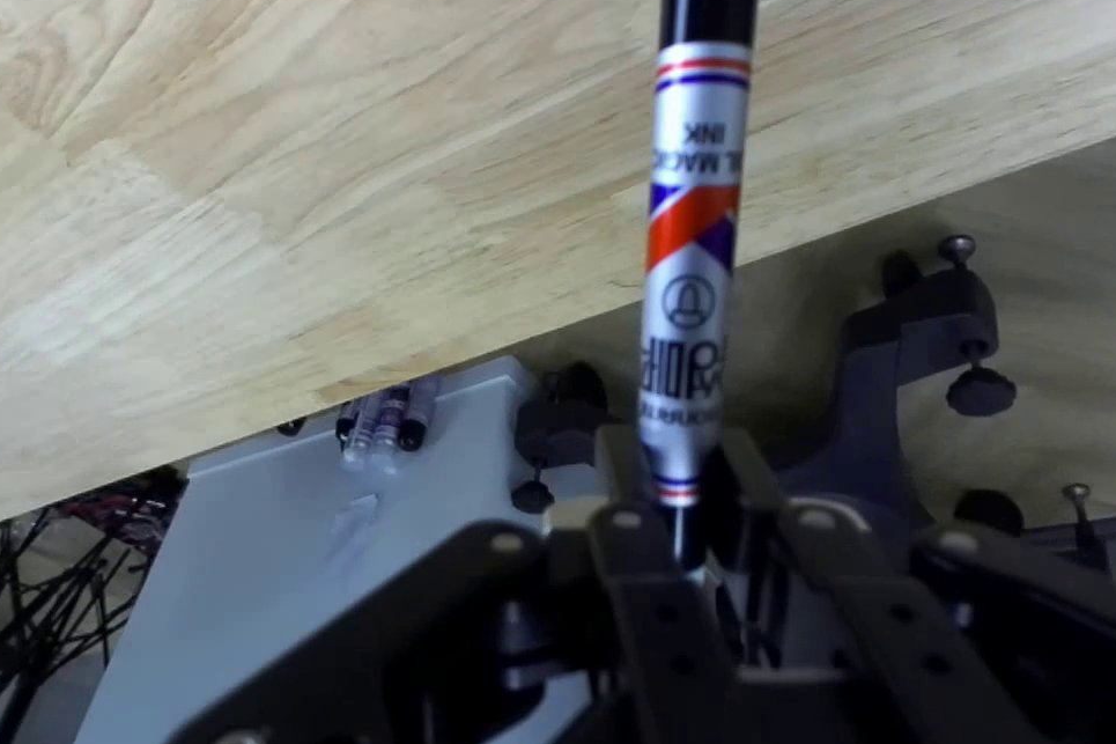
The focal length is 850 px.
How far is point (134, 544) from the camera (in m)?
2.58
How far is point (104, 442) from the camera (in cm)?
69.6
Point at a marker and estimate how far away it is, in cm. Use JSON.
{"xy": [708, 8], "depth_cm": 13.0}
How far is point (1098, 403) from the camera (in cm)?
152.3
